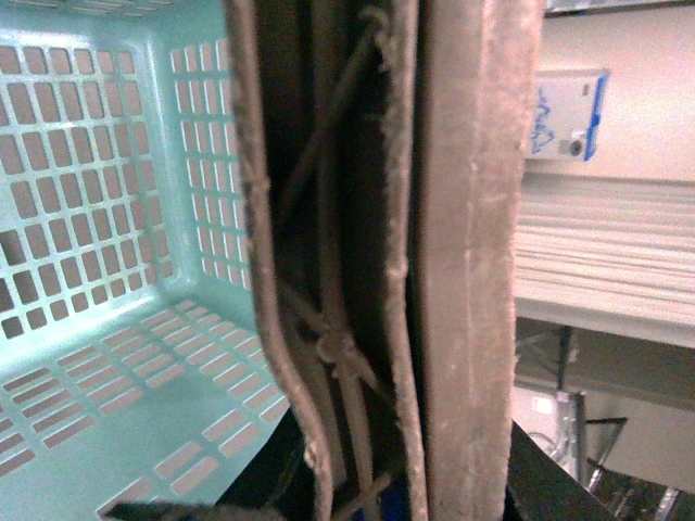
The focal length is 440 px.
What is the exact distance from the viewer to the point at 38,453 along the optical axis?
0.781 ft

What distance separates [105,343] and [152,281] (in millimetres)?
57

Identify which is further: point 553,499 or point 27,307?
point 27,307

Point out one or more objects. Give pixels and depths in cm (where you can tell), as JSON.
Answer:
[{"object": "handles", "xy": [467, 272]}, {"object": "slotted basket floor", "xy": [99, 380], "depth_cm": 28.6}]

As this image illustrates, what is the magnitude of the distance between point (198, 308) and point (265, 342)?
11.76 inches

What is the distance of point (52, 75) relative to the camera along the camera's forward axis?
260 millimetres

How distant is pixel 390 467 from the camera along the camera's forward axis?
0.077 m

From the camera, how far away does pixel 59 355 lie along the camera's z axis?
0.302 metres

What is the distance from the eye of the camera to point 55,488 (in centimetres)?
22.1

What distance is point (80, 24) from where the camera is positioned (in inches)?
10.24

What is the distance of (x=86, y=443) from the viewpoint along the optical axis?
0.800 feet

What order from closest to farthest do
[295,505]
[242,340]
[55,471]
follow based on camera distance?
[295,505] < [55,471] < [242,340]

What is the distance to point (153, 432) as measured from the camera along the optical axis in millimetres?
249

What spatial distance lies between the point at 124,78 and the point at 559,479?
0.328 meters

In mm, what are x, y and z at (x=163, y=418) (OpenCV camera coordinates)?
(-110, 91, 257)

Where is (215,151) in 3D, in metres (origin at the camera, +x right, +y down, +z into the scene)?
(-0.090, -0.079, 0.295)

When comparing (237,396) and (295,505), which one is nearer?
(295,505)

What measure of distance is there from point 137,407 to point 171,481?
0.061m
